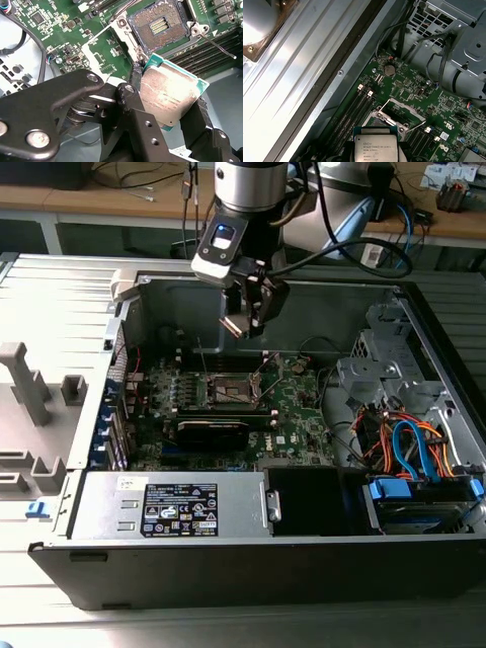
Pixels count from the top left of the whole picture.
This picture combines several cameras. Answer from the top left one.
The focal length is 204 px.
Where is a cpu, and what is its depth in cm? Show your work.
Position in the image: (169, 96)
Opposite edges: (141, 81), (189, 107)
Span in pixels = sqrt((189 - 141)^2 + (107 - 81)^2) = 55 px
Actual span: about 3.9 cm
Distance = focal length * actual span / span in pixels = 204 * 3.9 / 55 = 14.5 cm
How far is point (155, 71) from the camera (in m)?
0.140
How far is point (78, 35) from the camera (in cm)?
24.5
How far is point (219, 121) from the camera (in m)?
0.214
